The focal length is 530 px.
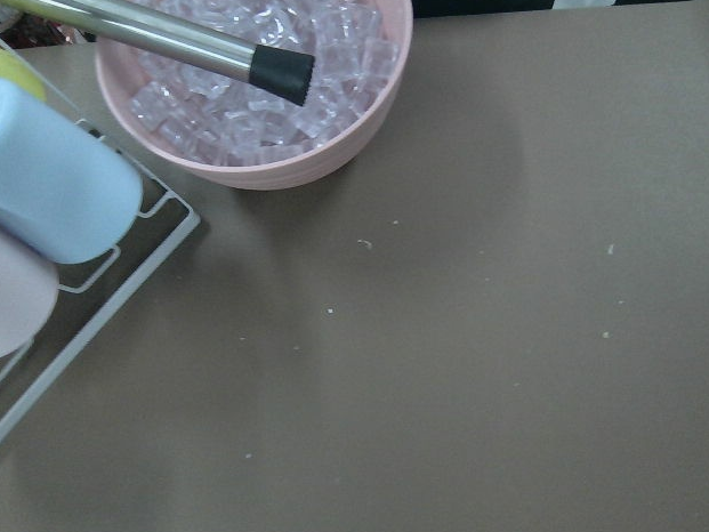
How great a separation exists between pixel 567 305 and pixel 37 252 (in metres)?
0.328

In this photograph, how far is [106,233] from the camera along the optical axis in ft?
0.985

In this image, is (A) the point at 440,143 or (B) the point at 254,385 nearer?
(B) the point at 254,385

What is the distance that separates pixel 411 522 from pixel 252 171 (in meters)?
0.232

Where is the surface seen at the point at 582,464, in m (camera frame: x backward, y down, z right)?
(-0.324, 0.122, 0.140)

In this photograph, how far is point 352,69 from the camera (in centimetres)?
35.5

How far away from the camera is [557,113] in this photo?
39.3 cm

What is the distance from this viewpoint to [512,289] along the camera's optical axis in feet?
1.180

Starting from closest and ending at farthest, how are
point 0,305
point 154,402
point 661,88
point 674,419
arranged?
1. point 0,305
2. point 674,419
3. point 154,402
4. point 661,88

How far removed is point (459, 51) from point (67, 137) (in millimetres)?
289

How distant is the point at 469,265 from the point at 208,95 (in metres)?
0.211

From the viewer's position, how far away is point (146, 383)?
0.369 m

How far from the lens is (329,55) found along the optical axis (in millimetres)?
355

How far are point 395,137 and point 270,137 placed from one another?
0.331 ft

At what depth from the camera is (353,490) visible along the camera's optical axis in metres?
0.335

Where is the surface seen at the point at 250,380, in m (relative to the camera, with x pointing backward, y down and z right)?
(-0.361, 0.078, -0.071)

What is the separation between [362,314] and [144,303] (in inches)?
6.26

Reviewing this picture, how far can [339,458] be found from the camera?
0.341 meters

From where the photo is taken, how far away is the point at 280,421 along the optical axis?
1.153 ft

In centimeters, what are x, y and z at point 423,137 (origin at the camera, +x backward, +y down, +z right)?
(-40.0, -9.7, 5.1)

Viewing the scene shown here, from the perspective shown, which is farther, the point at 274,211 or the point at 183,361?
the point at 274,211

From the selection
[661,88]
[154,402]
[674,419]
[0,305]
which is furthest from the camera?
[661,88]

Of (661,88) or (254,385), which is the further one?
(661,88)
